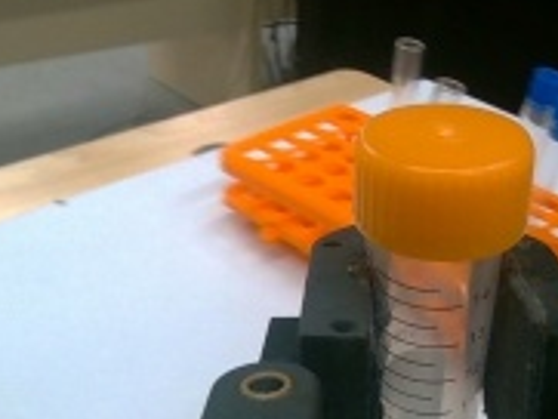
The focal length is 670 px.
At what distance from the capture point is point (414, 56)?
0.414m

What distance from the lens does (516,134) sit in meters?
0.085

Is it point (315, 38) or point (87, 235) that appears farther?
point (315, 38)

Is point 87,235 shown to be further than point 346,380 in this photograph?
Yes

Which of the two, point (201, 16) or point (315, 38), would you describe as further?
point (201, 16)

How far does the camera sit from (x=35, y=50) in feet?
5.423

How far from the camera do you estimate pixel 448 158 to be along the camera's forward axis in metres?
0.081

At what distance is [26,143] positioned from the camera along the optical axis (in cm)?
197.0

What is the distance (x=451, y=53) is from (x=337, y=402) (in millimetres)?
1420

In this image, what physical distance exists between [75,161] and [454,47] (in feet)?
3.426

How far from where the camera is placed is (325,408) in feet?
0.260

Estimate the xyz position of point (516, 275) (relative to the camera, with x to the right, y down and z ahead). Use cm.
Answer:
(3.2, 0.9, 8.7)

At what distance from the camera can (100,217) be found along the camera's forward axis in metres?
0.446

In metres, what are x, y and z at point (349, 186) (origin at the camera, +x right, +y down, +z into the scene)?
(0.043, -0.013, 0.395)

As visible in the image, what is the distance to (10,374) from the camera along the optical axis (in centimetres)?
32.7

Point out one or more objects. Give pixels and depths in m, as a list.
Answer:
- tube (442,183): 0.079 m

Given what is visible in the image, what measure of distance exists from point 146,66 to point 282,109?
1899 millimetres
